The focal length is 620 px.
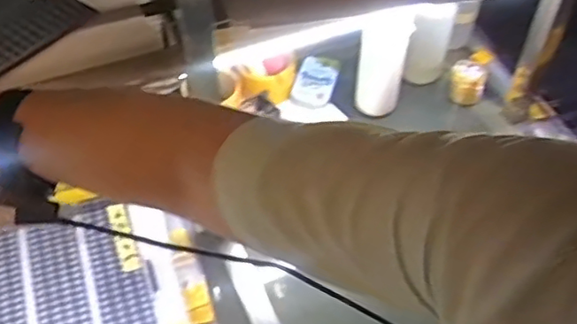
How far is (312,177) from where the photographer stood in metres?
0.33

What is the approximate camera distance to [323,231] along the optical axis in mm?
330

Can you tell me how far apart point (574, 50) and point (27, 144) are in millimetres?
983

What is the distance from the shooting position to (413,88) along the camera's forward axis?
3.471ft

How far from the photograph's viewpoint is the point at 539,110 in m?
0.98

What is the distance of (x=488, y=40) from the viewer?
114.0 centimetres

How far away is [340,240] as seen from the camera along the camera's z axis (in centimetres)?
32.8

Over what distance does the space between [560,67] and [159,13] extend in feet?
2.67

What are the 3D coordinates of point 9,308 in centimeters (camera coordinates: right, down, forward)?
(-33.5, 17.5, 73.9)

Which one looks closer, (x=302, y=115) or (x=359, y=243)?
(x=359, y=243)

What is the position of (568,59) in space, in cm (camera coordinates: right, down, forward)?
(51.2, -18.7, 112.7)

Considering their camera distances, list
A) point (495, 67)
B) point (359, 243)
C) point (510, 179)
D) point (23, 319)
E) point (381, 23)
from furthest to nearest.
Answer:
point (495, 67) > point (381, 23) > point (23, 319) > point (359, 243) > point (510, 179)

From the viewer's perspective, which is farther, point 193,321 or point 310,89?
point 310,89

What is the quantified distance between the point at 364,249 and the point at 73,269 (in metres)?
0.56

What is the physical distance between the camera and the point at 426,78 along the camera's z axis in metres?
1.06

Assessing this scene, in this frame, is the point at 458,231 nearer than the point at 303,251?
Yes

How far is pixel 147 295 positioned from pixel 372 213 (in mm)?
505

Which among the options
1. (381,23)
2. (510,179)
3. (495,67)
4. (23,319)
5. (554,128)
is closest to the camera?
(510,179)

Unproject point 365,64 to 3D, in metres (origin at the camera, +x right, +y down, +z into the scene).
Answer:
(0.116, -0.146, 0.922)

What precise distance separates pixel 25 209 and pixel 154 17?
266 mm

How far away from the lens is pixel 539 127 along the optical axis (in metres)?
0.98

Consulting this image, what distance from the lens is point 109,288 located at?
0.76 meters

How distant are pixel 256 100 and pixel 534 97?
44.6cm
